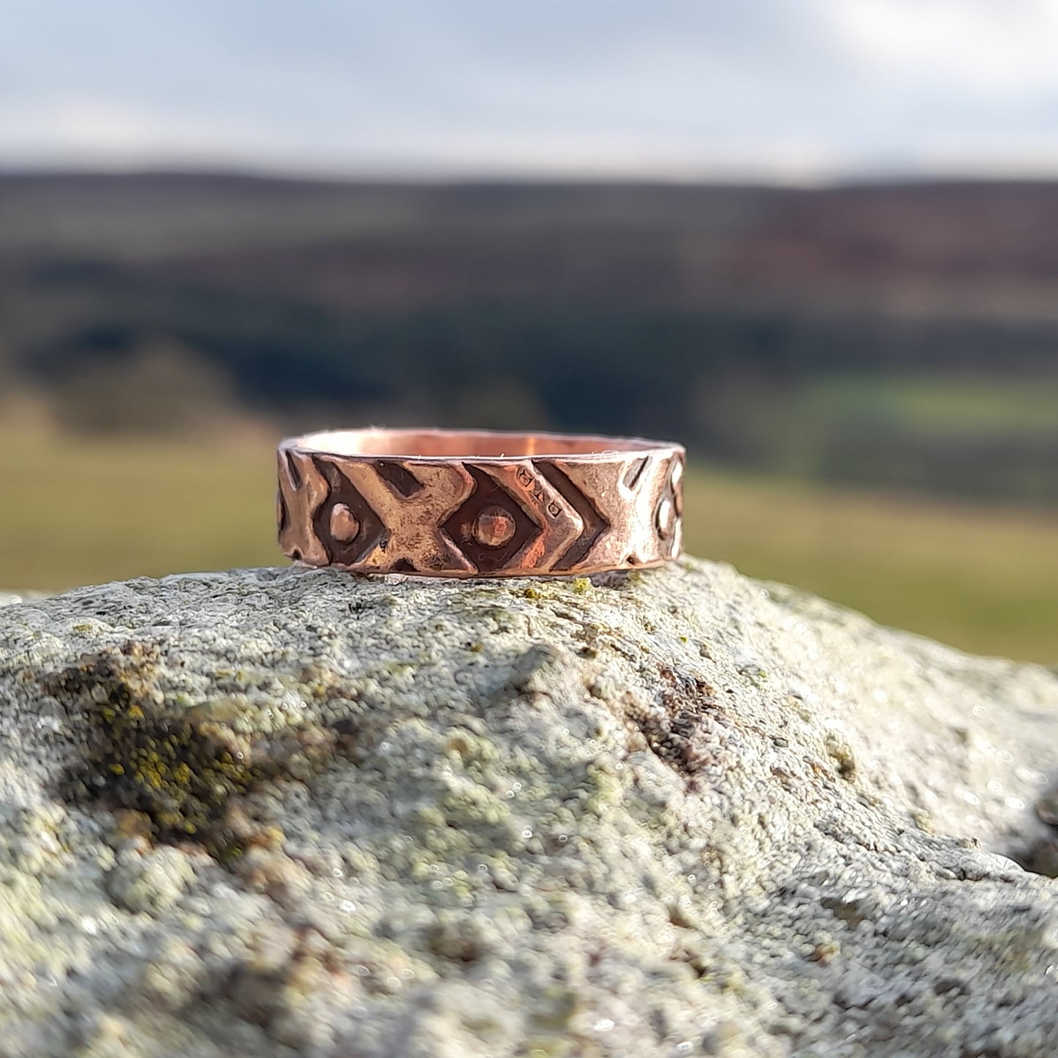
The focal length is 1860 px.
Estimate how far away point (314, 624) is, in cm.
8.8
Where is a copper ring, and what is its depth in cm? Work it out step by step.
Pixel: (478, 503)
Endpoints: (278, 499), (682, 506)
Size in pixels = sqrt((682 - 278)**2 + (506 - 499)**2) = 404 px
Real size ~ 2.1 cm
Distance from the camera = focal length * real size / size in pixels = 1860 * 2.1 / 404 = 9.7 cm
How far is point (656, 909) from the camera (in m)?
0.077
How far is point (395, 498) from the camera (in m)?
0.096
